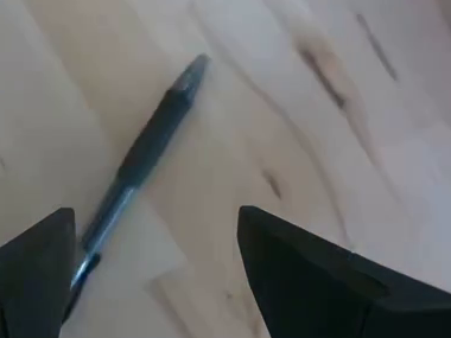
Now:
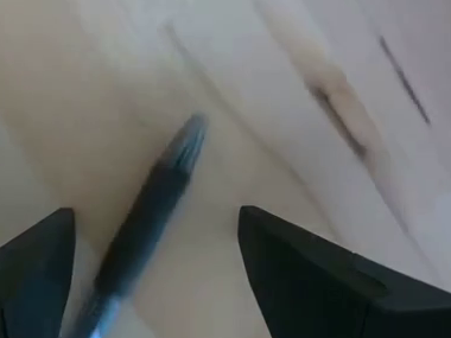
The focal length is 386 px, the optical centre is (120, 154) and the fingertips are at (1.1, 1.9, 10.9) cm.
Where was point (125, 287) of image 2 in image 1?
[140, 181]
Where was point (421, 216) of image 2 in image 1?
[390, 156]
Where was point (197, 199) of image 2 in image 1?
[204, 127]
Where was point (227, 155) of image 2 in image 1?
[230, 98]
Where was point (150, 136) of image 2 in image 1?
[170, 77]
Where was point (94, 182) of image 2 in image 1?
[125, 107]
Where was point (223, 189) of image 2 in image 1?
[226, 122]
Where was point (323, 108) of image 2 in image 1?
[310, 67]
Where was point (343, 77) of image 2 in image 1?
[326, 44]
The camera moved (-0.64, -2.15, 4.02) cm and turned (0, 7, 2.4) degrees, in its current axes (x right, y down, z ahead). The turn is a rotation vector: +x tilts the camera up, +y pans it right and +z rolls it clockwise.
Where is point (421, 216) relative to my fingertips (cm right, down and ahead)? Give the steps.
In image 1: (390, 156)
Lens distortion: small
Corrected for the turn = (390, 156) rotated by (0, -7, -2.4) degrees = (325, 146)
Disparity in x = 325 - 421 = -96 px
Pixels from centre = 325 - 120 = 205 px
Depth = (focal length × move right - pixels from centre × move ahead) / disparity = (386 × (-0.64) - 205 × 4.02) / (-96) = (-247.04 - 824.1) / (-96) = -1071.14 / (-96) = 11.2 cm
Right of the camera = (x - centre x) × depth / focal length = (421 - 120) × 11.2 / 386 = 8.7 cm
Down from the camera = (y - centre y) × depth / focal length = (216 - 154) × 11.2 / 386 = 1.8 cm
From the fingertips = (right, down, depth) - fingertips = (8.7, 1.8, 11.2) - (1.1, 1.9, 10.9) = (7.6, -0.1, 0.3) cm
Is that point where the fingertips would close? no
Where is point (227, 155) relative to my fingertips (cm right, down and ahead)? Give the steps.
In image 1: (230, 98)
Lens distortion: small
Corrected for the turn = (230, 98) rotated by (0, -7, -2.4) degrees = (178, 96)
Disparity in y = 96 - 155 = -59 px
Pixels from centre = 96 - 154 = -58 px
Depth = (focal length × move down - pixels from centre × move ahead) / disparity = (386 × (-2.15) - (-58) × 4.02) / (-59) = (-829.9 - (-233.16)) / (-59) = -596.74 / (-59) = 10.1 cm
Right of the camera = (x - centre x) × depth / focal length = (227 - 120) × 10.1 / 386 = 2.8 cm
Down from the camera = (y - centre y) × depth / focal length = (155 - 154) × 10.1 / 386 = 0.0 cm
From the fingertips = (right, down, depth) - fingertips = (2.8, 0.0, 10.1) - (1.1, 1.9, 10.9) = (1.7, -1.9, -0.8) cm
Is that point where the fingertips would close? no
